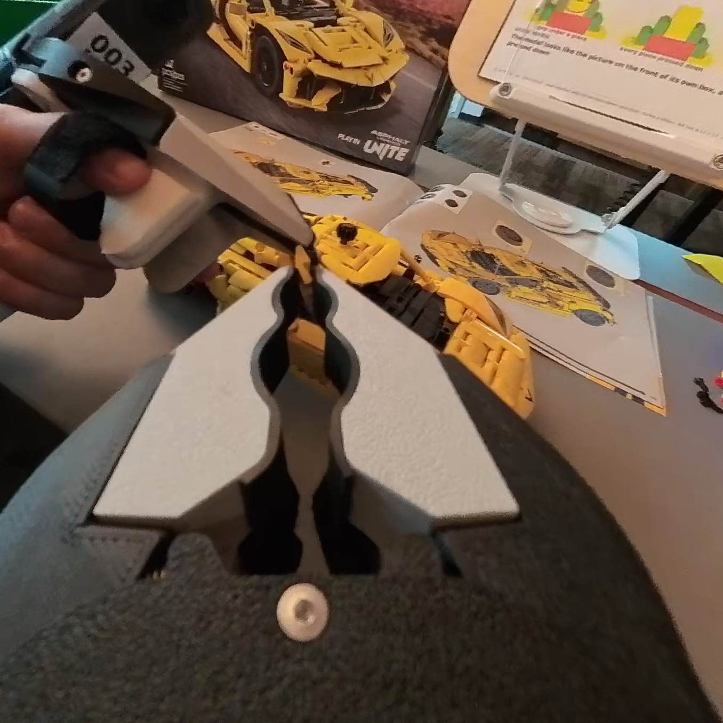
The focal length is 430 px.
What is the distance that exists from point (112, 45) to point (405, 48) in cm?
38.3

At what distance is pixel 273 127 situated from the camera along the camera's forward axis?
547mm

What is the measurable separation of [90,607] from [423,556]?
0.042 meters

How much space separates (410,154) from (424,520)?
1.799ft

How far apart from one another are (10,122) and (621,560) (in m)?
0.212

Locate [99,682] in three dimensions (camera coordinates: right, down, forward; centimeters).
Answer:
(-2.7, 3.3, 4.5)

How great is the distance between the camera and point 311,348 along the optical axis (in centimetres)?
24.1

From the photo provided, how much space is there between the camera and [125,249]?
0.143m

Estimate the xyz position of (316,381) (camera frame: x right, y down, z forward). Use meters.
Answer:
(-0.029, 0.010, 0.262)

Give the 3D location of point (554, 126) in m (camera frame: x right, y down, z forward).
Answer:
(0.185, -0.231, 0.419)

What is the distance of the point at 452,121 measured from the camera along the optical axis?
3.387m

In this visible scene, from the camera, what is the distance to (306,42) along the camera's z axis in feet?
1.565

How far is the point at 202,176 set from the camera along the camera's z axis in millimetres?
140

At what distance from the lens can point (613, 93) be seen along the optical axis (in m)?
0.400

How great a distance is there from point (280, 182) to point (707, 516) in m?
0.431

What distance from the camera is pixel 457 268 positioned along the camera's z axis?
39.8 centimetres

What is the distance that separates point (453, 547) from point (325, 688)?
0.083ft

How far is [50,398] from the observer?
0.695ft
